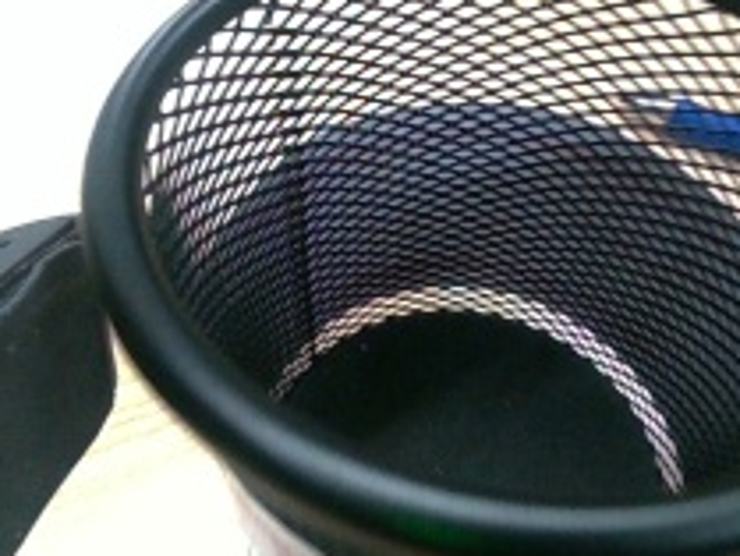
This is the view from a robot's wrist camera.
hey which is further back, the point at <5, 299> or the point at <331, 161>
the point at <331, 161>
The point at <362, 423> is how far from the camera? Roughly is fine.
148 mm
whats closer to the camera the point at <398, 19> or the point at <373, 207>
the point at <398, 19>
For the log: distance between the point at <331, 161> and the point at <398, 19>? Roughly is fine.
23 mm
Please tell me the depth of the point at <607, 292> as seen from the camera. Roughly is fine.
142 mm
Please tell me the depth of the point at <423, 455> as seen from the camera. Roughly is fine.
145 mm
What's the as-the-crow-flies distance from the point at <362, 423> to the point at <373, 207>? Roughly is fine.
43 mm
